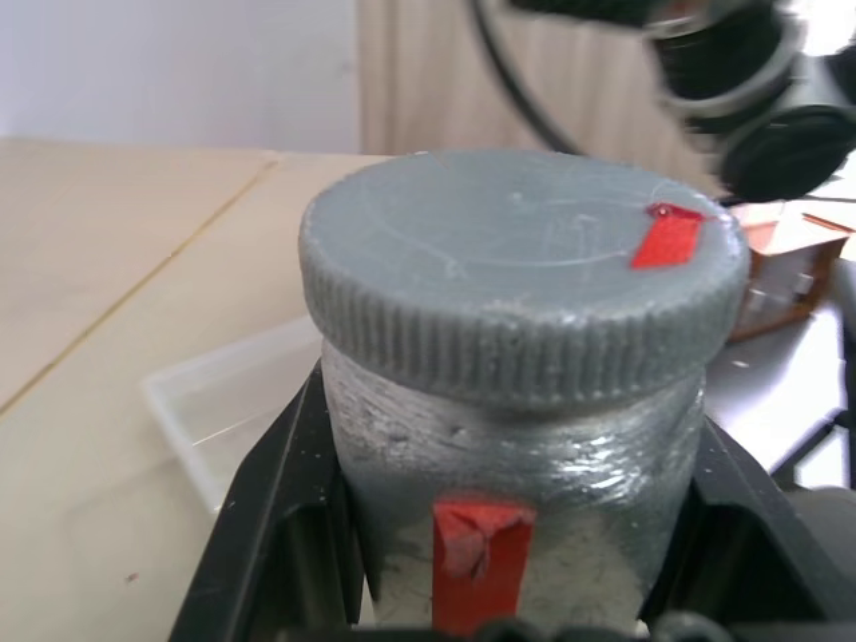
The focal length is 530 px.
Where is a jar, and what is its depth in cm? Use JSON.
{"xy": [503, 361], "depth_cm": 5.0}
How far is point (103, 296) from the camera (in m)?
0.37
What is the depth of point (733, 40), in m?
0.23
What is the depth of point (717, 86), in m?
0.24
